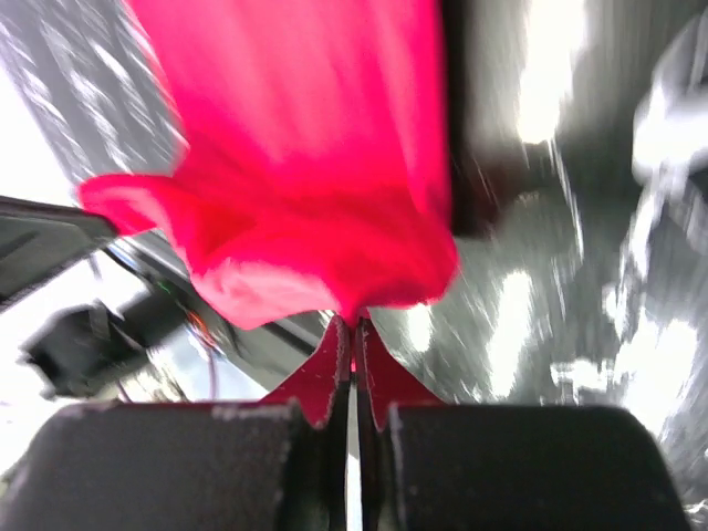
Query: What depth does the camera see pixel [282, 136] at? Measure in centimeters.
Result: 20.6 cm.
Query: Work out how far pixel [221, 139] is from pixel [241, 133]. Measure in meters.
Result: 0.018 m.
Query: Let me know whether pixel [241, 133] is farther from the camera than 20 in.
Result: No.
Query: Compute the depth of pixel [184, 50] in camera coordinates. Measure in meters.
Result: 0.218 m.
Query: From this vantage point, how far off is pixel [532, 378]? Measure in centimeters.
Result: 19.6 cm.
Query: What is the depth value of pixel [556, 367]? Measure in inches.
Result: 7.2 in.
